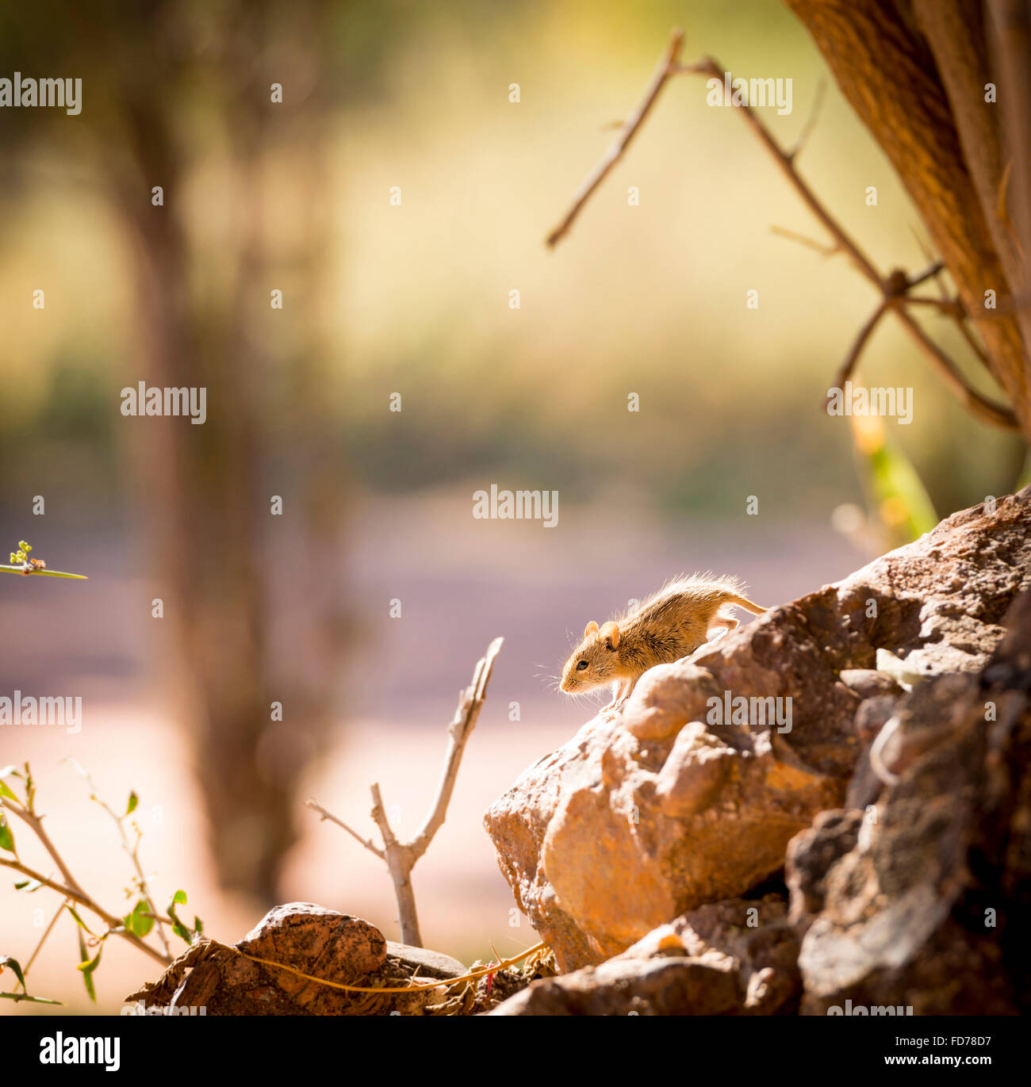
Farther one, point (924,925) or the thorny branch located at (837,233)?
thorny branch located at (837,233)

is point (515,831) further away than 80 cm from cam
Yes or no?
No

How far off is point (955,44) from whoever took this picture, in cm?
73.1

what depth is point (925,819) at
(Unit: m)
0.463

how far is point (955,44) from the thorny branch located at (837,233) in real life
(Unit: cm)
14.3

